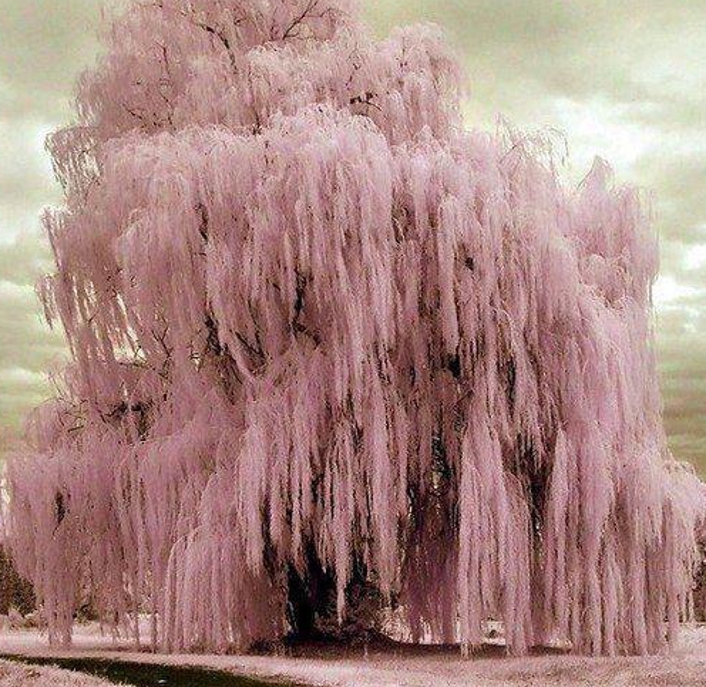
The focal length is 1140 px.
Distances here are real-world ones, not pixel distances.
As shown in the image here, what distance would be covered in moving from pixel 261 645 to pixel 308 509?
3028 millimetres

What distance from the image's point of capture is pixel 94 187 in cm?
2092

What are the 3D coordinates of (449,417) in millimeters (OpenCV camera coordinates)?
(1508, 1160, 17953)

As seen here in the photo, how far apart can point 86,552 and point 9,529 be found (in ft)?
4.45

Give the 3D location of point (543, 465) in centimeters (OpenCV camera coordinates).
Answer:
(298, 192, 1798)

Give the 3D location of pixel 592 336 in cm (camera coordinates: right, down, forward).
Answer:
(374, -11, 1782)

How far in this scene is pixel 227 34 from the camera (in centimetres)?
2195

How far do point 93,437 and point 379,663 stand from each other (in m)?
6.43

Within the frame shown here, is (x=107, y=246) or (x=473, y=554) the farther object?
(x=107, y=246)

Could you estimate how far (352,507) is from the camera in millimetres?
16882

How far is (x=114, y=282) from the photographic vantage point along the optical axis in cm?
2054

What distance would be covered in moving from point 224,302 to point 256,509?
10.6 feet

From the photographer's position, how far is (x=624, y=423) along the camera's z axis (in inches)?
711

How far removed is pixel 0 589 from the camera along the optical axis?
33.0m

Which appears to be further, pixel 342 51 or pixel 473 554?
pixel 342 51

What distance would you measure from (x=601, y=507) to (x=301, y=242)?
599cm

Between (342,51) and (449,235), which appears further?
(342,51)

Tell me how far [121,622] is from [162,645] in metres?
2.26

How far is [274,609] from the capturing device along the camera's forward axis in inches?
729

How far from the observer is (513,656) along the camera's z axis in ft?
55.3

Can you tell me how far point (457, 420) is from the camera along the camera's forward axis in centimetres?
1786
